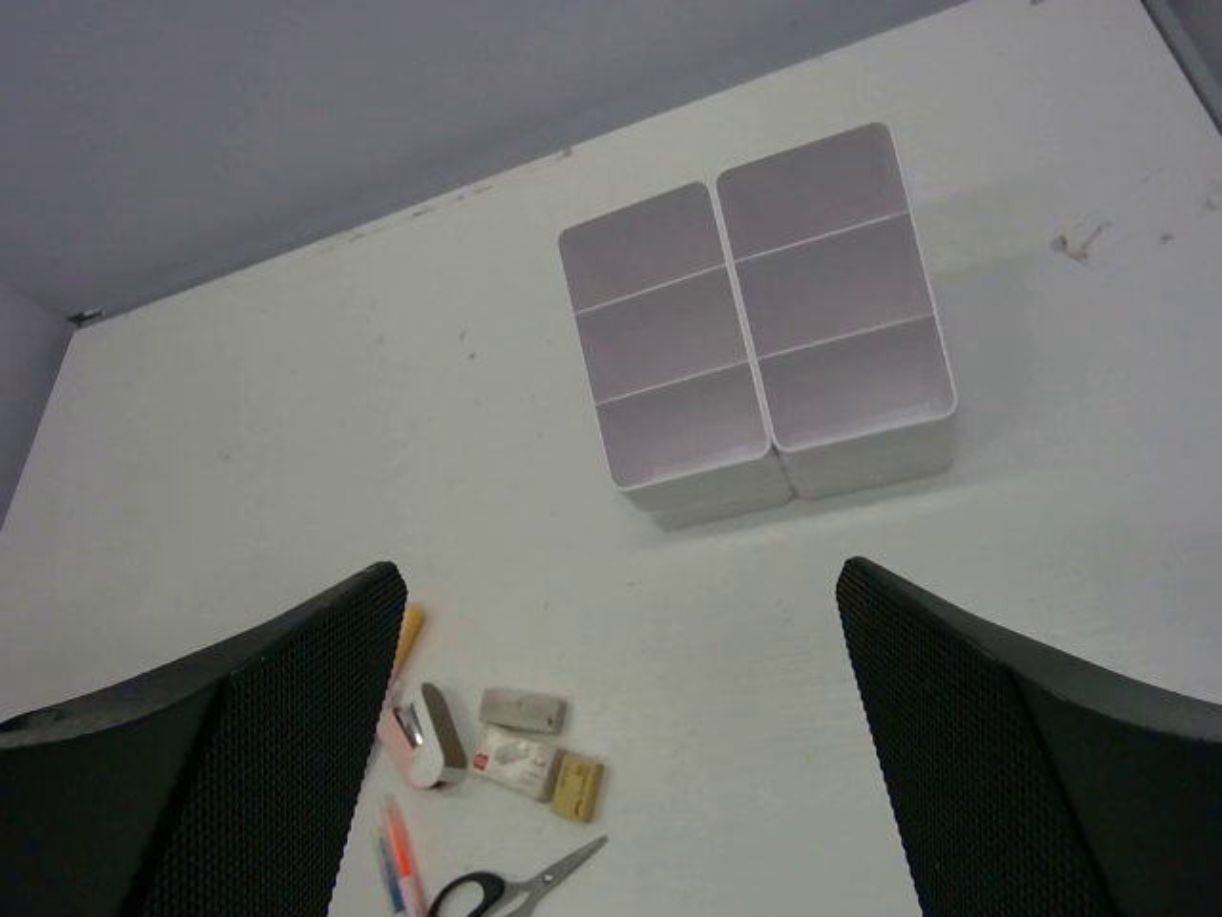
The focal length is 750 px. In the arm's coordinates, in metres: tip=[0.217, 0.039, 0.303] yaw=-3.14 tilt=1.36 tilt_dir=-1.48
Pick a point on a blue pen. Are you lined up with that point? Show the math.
Blue pen: at (384, 849)
Where the gripper would land if it went straight down: (845, 738)
Error right in the image ≈ -0.283 m
Error up in the image ≈ -0.055 m
Image right, in the arm's axes = (cos(yaw), sin(yaw)) = (cos(-3.14), sin(-3.14)) = (-1.000, -0.002)
Image up, in the arm's axes = (-sin(yaw), cos(yaw)) = (0.002, -1.000)
Move = error right × image right + error up × image up = -0.283 × (-1.000, -0.002) + (-0.055) × (0.002, -1.000) = (0.283, 0.056) m
Target = tip + move = (0.217, 0.039) + (0.283, 0.056) = (0.500, 0.095) m
Distance to move = √(0.283² + 0.056²) = 0.288 m
Lined up (within 0.02 m)? 0.288 ≥ 0.02, so no
